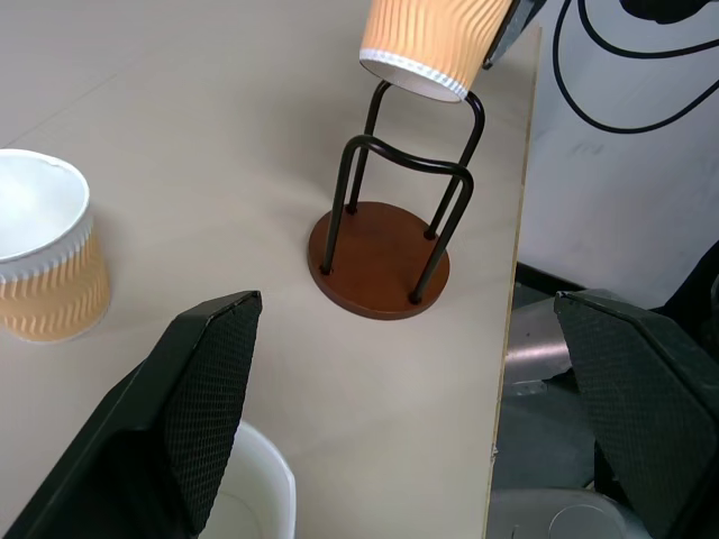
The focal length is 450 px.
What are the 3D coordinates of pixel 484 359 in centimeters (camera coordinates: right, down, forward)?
(8.4, 6.0, 29.9)

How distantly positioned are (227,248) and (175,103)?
0.179m

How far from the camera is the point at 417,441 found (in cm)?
26.2

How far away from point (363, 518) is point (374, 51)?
0.781 feet

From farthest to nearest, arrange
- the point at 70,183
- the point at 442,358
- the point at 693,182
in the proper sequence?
the point at 693,182 > the point at 442,358 > the point at 70,183

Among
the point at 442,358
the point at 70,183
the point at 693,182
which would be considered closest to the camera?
the point at 70,183

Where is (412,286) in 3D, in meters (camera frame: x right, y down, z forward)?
(0.036, 0.011, 0.307)

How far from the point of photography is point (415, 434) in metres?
0.264

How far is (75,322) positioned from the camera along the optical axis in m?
0.241

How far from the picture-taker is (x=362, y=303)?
291 mm

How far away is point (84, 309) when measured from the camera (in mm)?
238

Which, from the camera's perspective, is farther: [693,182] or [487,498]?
[693,182]

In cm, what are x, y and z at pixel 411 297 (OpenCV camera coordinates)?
(3.4, 1.7, 29.4)

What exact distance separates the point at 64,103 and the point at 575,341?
446 millimetres

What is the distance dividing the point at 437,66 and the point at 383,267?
0.474 ft

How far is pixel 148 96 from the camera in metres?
0.402

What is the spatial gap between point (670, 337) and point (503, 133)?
16.65 inches

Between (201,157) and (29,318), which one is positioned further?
(201,157)

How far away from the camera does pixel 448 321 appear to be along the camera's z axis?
12.29 inches

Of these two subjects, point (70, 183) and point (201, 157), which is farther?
point (201, 157)

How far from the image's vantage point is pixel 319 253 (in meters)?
0.311

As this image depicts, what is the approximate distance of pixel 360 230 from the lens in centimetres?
33.0

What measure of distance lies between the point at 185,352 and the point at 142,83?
430mm
